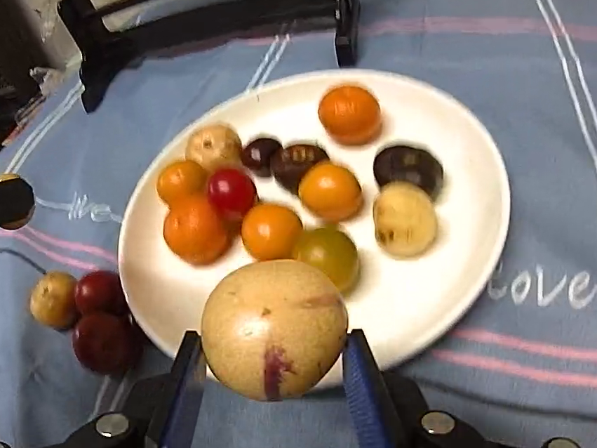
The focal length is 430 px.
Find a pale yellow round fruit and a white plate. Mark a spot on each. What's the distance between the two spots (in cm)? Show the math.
Pale yellow round fruit: pixel (273, 321), depth ≈ 10.3 cm
White plate: pixel (405, 302), depth ≈ 22.5 cm
Gap in the image plane ≈ 7.3 cm
Depth gap = 22.5 − 10.3 = 12.2 cm
Distance = √(gap in the image plane² + depth gap²) = √(7.3² + 12.2²) = 14.2 cm
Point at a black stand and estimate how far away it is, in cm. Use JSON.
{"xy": [109, 51], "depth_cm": 52.7}
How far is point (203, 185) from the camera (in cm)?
29.7
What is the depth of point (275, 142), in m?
0.31
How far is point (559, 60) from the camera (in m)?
0.30
